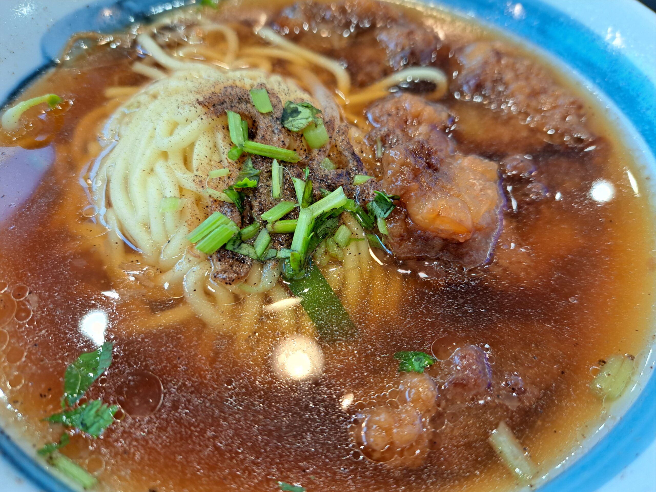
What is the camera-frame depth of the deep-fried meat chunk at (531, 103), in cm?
14.0
